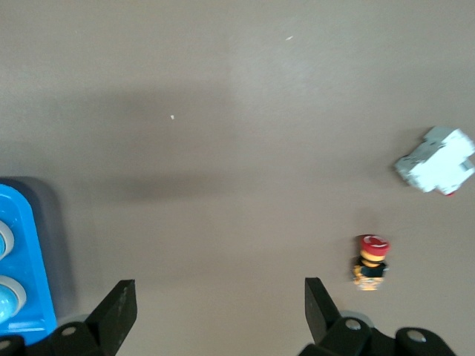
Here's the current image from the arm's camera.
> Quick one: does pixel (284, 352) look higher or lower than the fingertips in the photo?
lower
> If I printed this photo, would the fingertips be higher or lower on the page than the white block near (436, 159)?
lower
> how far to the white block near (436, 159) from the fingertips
13.2 inches
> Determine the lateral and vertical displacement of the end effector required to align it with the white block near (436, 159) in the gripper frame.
right 10.3 inches, up 2.4 inches
